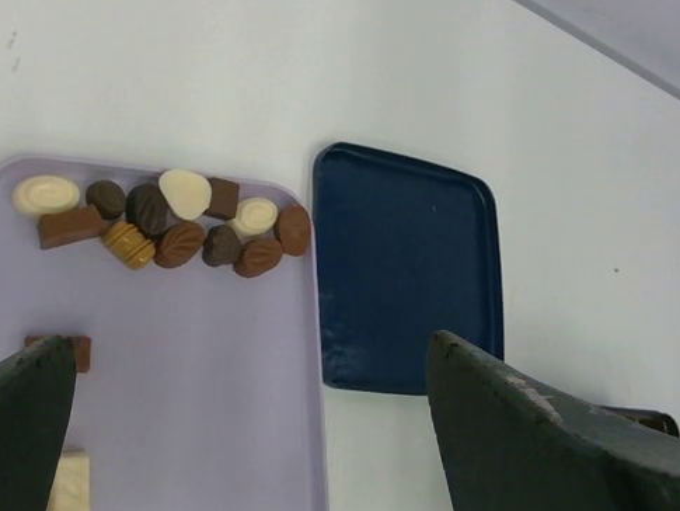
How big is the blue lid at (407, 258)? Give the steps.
Physical size ~ 19.0 cm
Edges: (401, 156), (415, 393)
Size in the image = sqrt((415 - 401)**2 + (393 - 156)**2) = 237 px
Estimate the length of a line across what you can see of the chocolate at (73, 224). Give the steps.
Physical size ~ 3.6 cm
Edges: (39, 233), (101, 218)
Size in the image = sqrt((101 - 39)**2 + (233 - 218)**2) = 64 px
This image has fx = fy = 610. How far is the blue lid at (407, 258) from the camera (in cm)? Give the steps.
Depth = focal length * physical size / size in the image = 610 * 19.0 / 237 = 48.9 cm
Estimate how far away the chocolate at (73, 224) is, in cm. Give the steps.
Depth = focal length * physical size / size in the image = 610 * 3.6 / 64 = 34.3 cm
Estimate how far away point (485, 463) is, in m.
0.110
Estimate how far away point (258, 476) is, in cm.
39.1
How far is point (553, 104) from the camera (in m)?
0.613
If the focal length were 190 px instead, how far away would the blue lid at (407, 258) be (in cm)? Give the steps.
Depth = focal length * physical size / size in the image = 190 * 19.0 / 237 = 15.2 cm
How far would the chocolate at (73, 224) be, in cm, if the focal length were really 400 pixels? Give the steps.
Depth = focal length * physical size / size in the image = 400 * 3.6 / 64 = 22.5 cm
